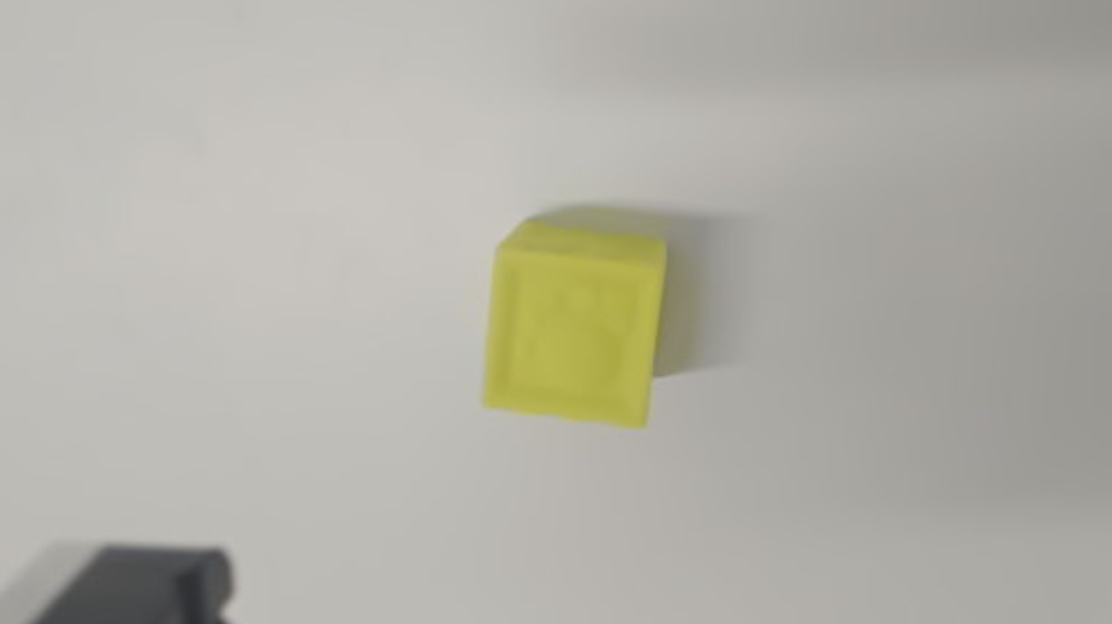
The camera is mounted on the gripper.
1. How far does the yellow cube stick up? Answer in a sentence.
It stands 4.7 cm high.
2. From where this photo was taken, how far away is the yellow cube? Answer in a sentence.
I'd estimate 36.3 cm.
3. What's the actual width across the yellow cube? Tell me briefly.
Somewhere near 5.4 cm.
